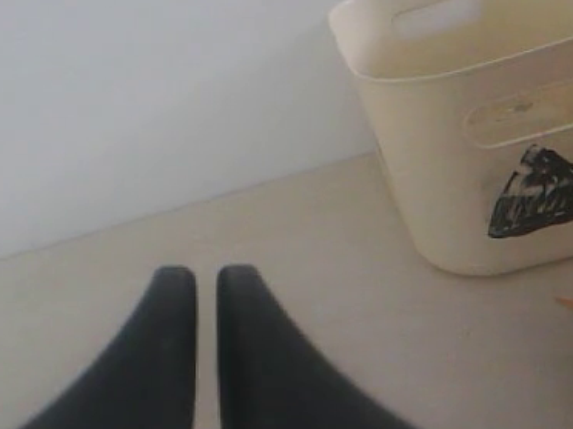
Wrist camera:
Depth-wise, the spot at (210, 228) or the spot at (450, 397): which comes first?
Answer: spot at (450, 397)
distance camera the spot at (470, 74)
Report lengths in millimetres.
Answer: 412
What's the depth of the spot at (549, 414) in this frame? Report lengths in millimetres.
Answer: 392
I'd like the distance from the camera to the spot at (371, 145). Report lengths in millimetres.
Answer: 706
